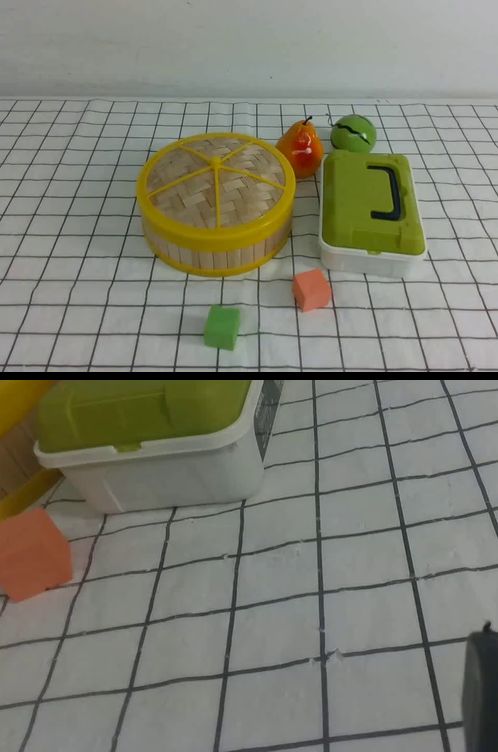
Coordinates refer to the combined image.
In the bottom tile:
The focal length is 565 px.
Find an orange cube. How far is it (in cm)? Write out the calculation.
Location: (26, 553)
Edges: (9, 517), (41, 592)
Span in the image = sqrt((41 - 9)^2 + (592 - 517)^2) = 82 px
Real span ≈ 5.0 cm
Depth = focal length * real span / span in the image = 565 * 5.0 / 82 = 34.5 cm
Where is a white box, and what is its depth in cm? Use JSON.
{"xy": [166, 472], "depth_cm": 35.3}
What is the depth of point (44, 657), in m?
0.325
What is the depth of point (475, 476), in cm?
35.1
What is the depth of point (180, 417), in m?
0.316
